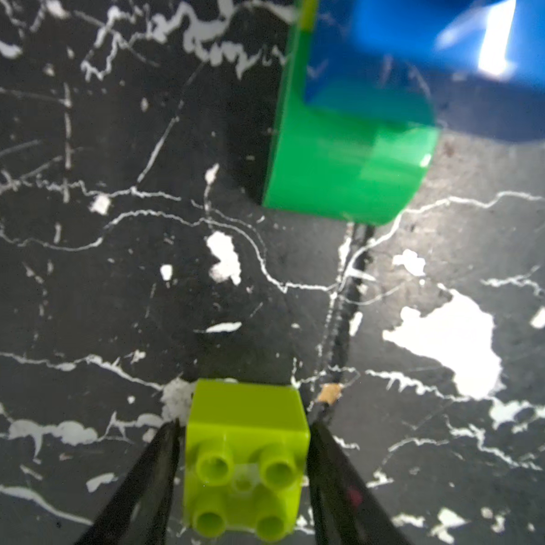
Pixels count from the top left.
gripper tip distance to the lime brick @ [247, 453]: 0.7 in
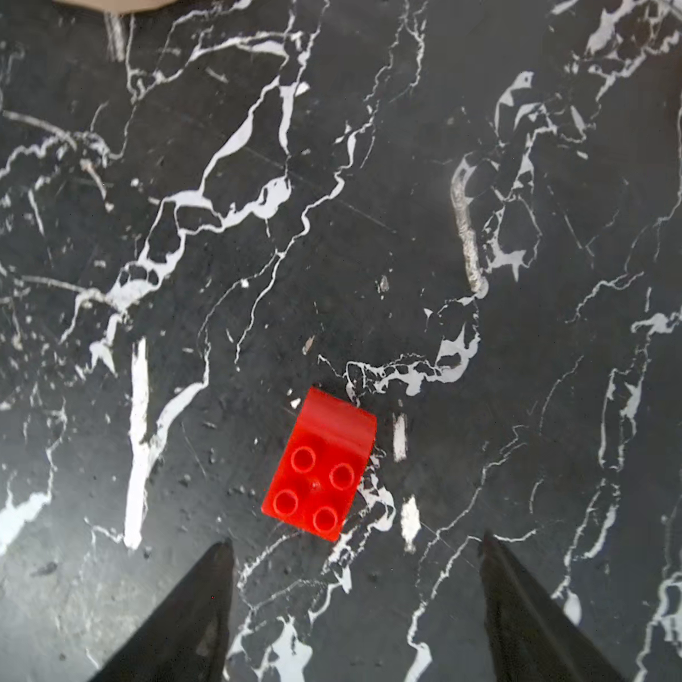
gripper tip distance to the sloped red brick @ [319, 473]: 2.2 in
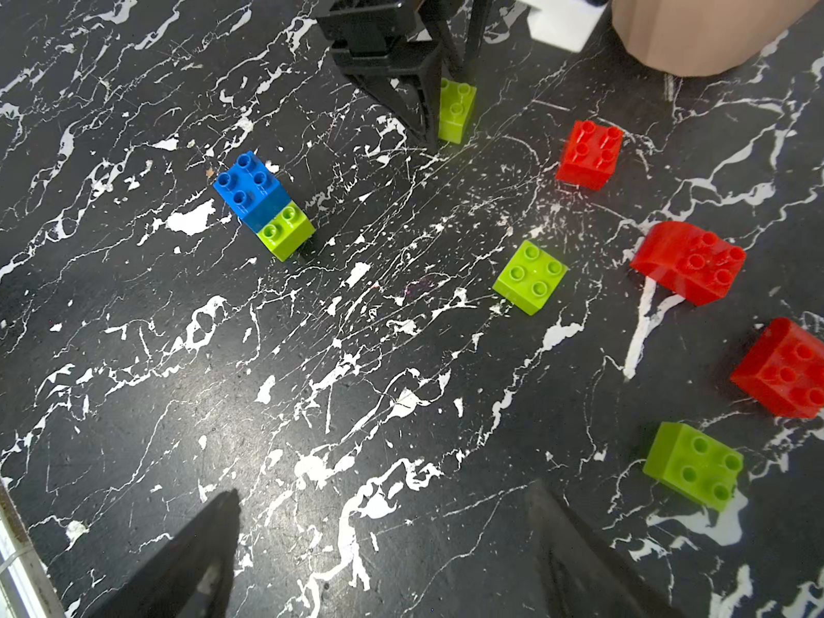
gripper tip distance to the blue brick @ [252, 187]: 7.4 in
